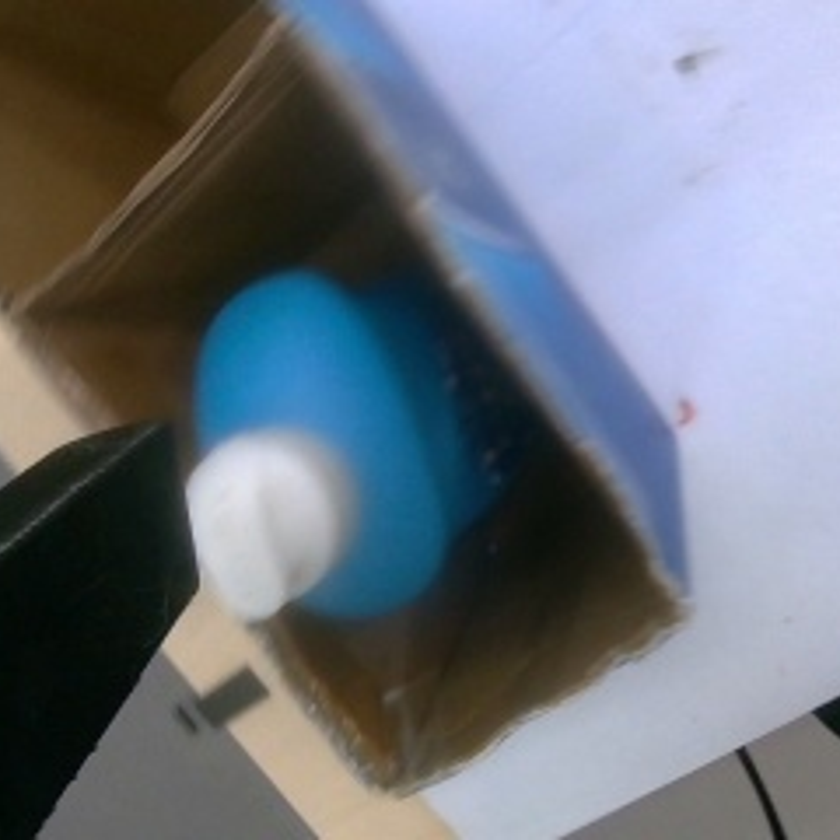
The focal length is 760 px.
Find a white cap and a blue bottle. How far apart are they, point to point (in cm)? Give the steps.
White cap: at (257, 526), depth ≈ 13.6 cm
Blue bottle: at (348, 442), depth ≈ 16.0 cm
Offset across the image ≈ 1.9 cm
Depth offset = 16.0 - 13.6 = 2.4 cm
Distance = √(offset across the image² + depth offset²) = √(1.9² + 2.4²) = 3.1 cm
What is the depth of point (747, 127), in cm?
29.0
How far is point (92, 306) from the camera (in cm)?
19.5
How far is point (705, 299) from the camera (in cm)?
30.6
